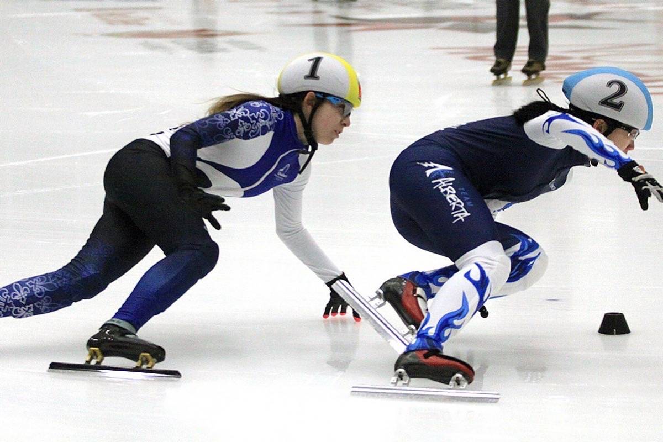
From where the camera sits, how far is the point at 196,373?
22.1 feet

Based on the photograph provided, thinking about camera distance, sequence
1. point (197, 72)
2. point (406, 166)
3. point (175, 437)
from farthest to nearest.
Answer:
point (197, 72)
point (406, 166)
point (175, 437)

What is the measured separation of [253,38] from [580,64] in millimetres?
6124

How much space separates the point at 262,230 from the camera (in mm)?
10547

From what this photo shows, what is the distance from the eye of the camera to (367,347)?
7.30 metres

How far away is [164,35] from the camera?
26687mm

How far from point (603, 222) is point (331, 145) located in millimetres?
3852

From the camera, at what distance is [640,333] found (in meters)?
7.50

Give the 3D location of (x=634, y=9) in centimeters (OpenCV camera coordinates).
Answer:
(403, -282, 3125)

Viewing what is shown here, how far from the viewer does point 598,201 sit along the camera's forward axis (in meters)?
11.4

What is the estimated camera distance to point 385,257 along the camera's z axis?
9.53m

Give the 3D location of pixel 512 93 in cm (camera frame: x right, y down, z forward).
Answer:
(138, -98, 1798)

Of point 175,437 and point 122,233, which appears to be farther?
point 122,233

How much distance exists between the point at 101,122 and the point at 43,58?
6.38 meters

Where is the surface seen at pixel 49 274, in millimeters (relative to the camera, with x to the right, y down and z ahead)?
(-835, 158, 6957)

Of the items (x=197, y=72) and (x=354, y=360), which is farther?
(x=197, y=72)

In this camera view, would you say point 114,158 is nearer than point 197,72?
Yes

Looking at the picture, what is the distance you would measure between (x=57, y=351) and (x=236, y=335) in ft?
2.29

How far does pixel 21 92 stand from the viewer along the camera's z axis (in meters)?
18.4

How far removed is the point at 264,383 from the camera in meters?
6.57

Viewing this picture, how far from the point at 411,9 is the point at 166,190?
25.8 meters

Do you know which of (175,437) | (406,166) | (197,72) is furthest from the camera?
(197,72)

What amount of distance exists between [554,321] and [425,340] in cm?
149
